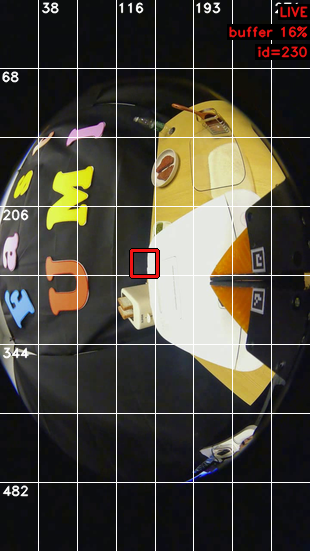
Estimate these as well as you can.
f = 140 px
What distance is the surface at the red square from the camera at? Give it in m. ~0.771 metres.
